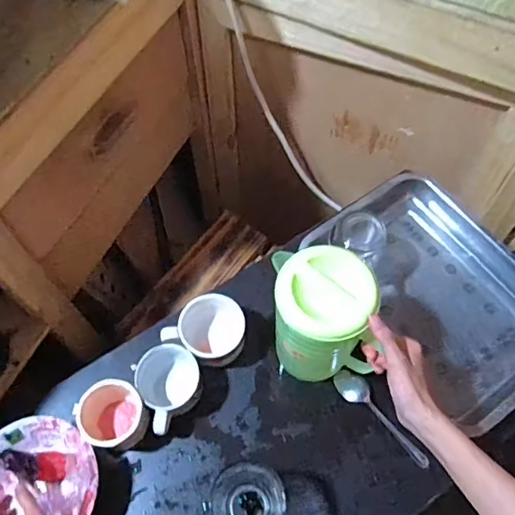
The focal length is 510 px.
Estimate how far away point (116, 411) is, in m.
0.59
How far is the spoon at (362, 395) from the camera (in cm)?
66.5
